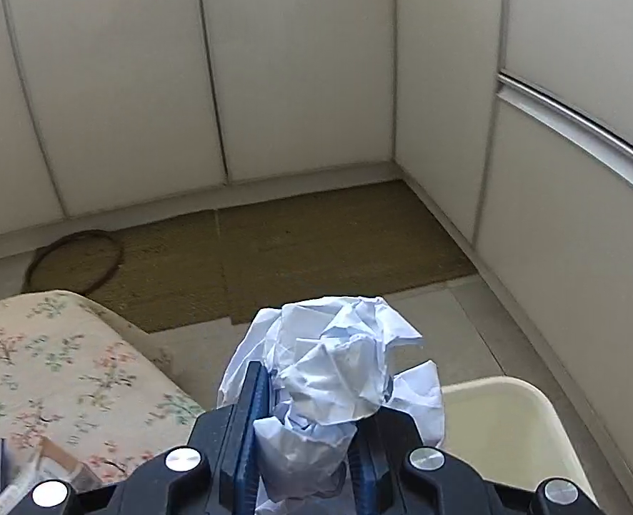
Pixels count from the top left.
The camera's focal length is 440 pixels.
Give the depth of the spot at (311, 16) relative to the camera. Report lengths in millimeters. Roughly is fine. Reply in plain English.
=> Its depth is about 807mm.
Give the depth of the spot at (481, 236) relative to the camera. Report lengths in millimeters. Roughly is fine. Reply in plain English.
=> Its depth is about 725mm.
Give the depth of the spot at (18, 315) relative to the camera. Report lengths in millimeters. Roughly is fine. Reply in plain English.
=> Its depth is about 418mm.
